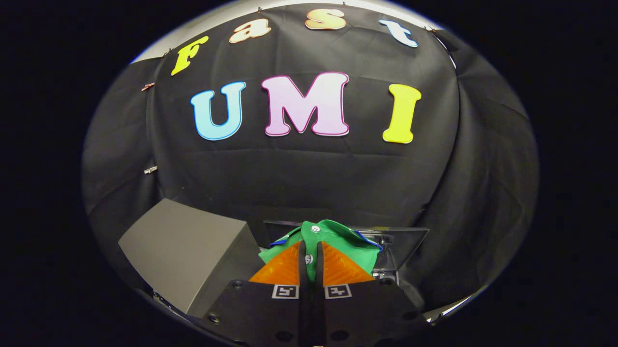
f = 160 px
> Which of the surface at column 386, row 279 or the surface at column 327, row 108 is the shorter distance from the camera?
surface at column 386, row 279
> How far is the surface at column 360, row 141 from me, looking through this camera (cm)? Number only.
66.0
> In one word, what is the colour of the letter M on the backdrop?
Pink
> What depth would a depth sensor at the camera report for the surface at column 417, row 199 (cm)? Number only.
80.7
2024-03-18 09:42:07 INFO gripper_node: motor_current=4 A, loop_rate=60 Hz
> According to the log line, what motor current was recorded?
4 A
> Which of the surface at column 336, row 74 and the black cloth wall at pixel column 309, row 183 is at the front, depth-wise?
surface at column 336, row 74
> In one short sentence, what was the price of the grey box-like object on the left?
The photo cannot show what the grey object cost.
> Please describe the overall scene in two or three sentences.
A wide, circular view shows a dark fabric backdrop decorated with large letters in several colours. In the foreground, a gripper with two fingers is positioned at a piece of fabric, and a box-like object stands to the left.
